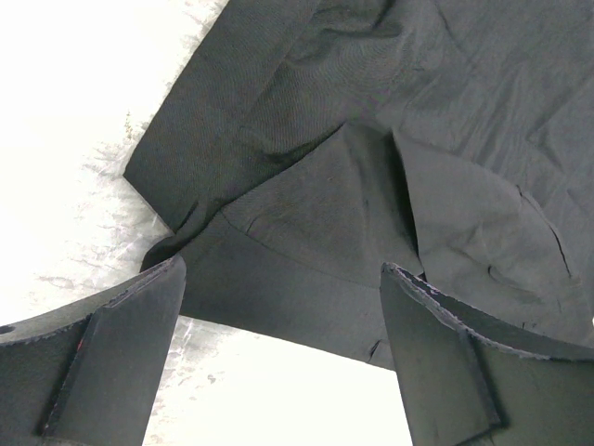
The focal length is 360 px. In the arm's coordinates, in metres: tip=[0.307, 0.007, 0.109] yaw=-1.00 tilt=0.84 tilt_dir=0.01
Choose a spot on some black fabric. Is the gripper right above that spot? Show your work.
Black fabric: at (411, 134)
Where the gripper would land: (218, 231)
Offset right in the image: about 0.163 m
Offset up in the image: about 0.062 m
Image right, in the arm's axes = (cos(yaw), sin(yaw)) = (cos(-1.00), sin(-1.00)) = (0.540, -0.841)
Image up, in the arm's axes = (-sin(yaw), cos(yaw)) = (0.841, 0.540)
Move = offset right * image right + offset up * image up = 0.163 * (0.540, -0.841) + 0.062 * (0.841, 0.540) = (0.140, -0.104) m
Target = tip + move = (0.307, 0.007) + (0.140, -0.104) = (0.447, -0.097) m
Length of the move = sqrt(0.140^2 + (-0.104)^2) = 0.174 m
Lined up (within 0.02 m)? 0.174 >= 0.02, so no
